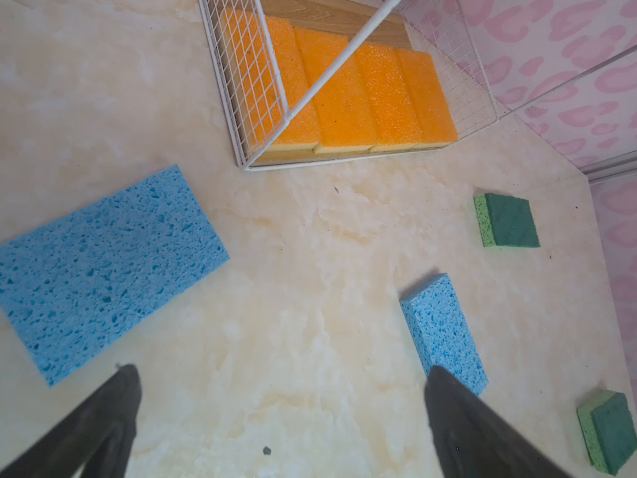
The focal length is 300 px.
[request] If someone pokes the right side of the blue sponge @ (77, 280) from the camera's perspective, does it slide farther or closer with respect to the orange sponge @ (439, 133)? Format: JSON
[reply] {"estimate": "farther"}
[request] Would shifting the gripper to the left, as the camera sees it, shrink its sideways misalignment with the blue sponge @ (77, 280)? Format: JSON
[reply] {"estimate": "yes"}
